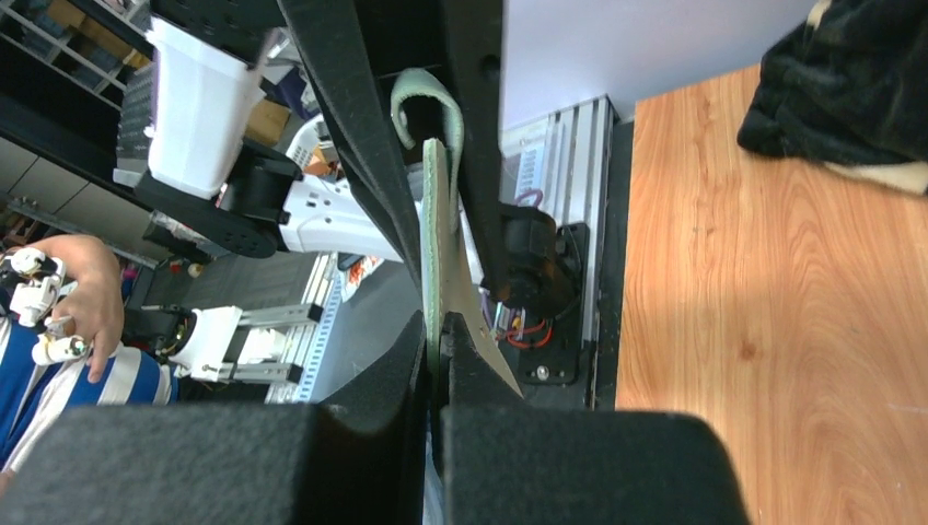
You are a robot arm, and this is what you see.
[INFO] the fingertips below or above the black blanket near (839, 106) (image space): below
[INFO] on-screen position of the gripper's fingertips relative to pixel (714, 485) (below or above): above
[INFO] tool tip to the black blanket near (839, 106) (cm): 42.3
